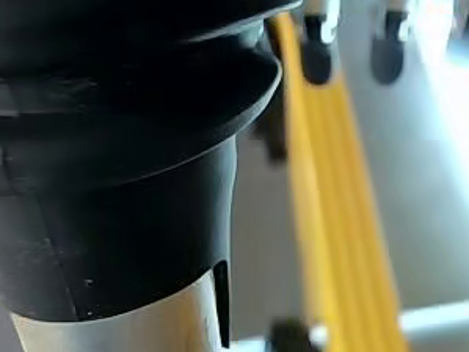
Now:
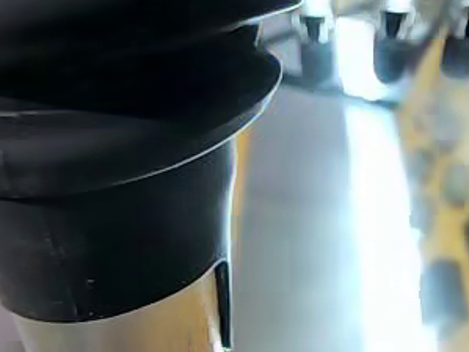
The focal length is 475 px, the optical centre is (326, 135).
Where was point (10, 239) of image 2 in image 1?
on the gripper
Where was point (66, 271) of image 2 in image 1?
on the gripper
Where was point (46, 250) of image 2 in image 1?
on the gripper
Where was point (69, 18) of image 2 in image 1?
on the gripper
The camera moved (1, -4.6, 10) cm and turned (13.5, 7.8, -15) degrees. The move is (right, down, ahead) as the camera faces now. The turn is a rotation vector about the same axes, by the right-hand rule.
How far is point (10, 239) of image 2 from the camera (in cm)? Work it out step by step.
In image 1: it moves with the camera, so can't triangulate
Estimated depth ≈ 6.4 cm
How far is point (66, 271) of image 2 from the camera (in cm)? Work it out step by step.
In image 1: it moves with the camera, so can't triangulate
Estimated depth ≈ 6.6 cm
